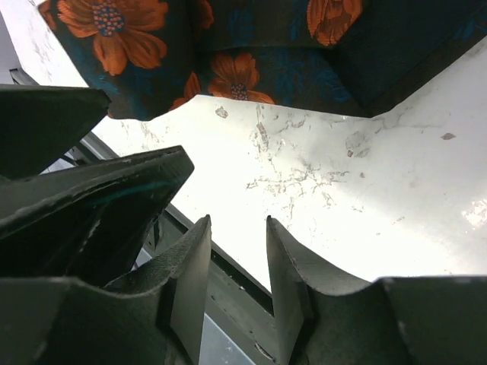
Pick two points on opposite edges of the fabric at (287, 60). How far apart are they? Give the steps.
Actual size ≈ 16.8 cm
Endpoints: (72, 60), (454, 60)
Size in the image = 454 − 72 = 382 px
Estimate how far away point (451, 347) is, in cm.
2.9
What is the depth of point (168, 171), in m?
0.102
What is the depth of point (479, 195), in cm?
11.8
